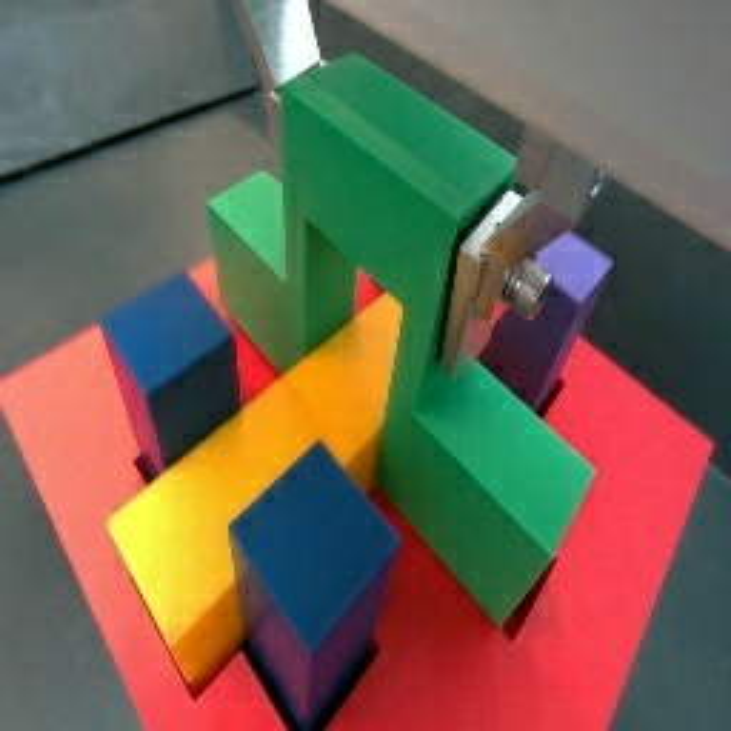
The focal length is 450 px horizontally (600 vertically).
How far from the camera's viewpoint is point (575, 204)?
8.8 cm

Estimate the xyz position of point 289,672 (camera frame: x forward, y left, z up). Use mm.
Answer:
(116, 18, -61)

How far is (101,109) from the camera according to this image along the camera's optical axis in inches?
15.01

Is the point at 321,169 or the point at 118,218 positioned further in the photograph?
the point at 118,218

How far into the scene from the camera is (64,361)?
0.640 feet

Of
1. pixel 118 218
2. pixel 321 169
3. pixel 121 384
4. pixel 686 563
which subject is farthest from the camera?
pixel 118 218

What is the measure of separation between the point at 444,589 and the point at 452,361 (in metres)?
0.071

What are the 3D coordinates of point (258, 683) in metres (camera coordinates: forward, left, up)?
(0.138, 0.031, -0.075)

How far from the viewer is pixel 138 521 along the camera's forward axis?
0.133 metres

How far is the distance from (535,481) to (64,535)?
0.520 ft

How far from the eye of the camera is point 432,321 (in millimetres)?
116

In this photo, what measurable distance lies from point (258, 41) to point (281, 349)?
0.090 m

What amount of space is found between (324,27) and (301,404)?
324mm

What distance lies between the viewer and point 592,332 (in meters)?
0.302

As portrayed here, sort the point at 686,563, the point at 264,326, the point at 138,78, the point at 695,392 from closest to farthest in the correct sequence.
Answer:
the point at 264,326 → the point at 686,563 → the point at 695,392 → the point at 138,78

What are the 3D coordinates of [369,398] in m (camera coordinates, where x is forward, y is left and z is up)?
(0.166, -0.005, -0.009)

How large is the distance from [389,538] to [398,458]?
0.048 m

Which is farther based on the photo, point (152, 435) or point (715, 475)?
point (715, 475)

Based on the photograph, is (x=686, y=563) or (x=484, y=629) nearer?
(x=484, y=629)

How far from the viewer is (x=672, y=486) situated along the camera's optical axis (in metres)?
0.194

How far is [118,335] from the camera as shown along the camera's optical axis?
13.3 cm

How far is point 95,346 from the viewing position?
201 mm

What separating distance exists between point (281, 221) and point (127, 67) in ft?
1.047
